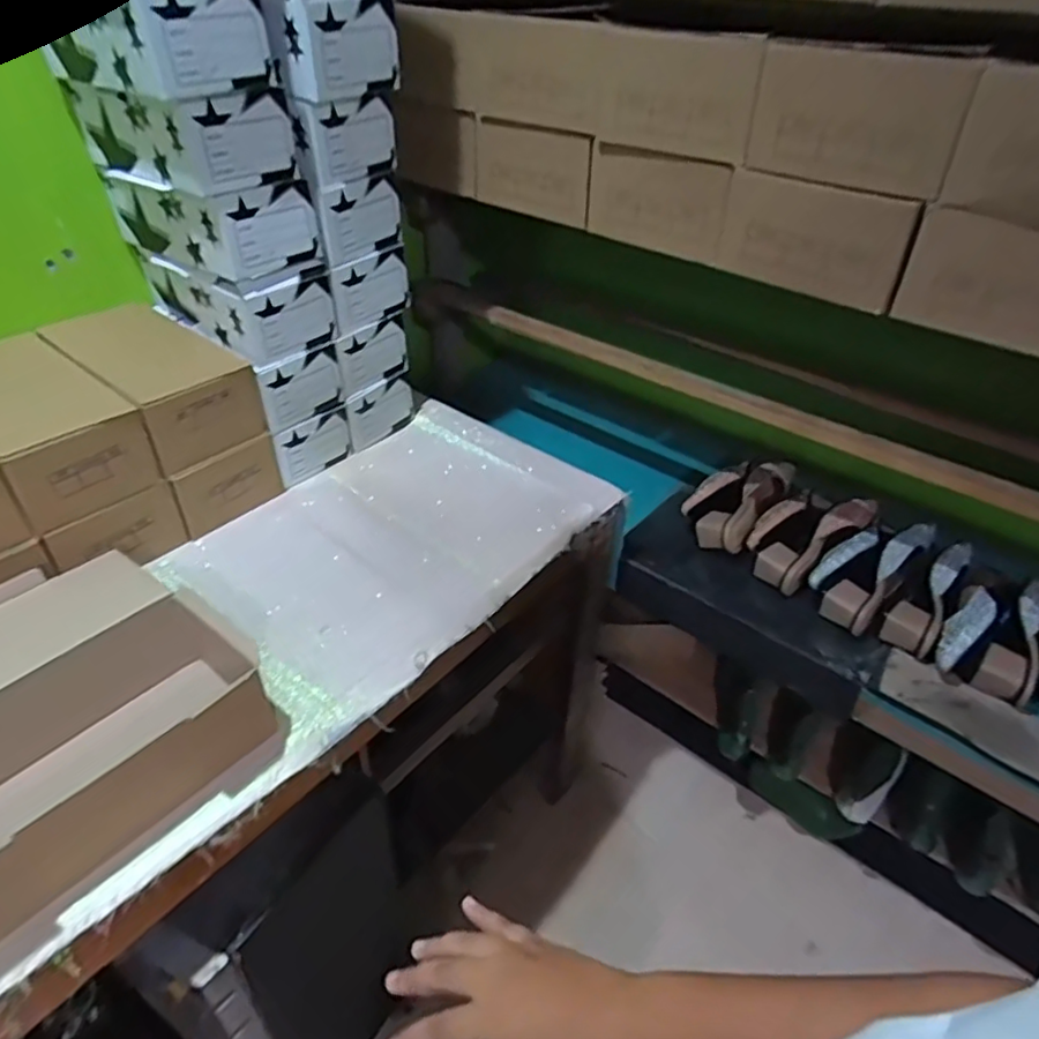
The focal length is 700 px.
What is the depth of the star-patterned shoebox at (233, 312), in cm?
91.6
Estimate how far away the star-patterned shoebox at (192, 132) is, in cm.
78.4
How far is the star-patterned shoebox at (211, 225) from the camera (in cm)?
85.1
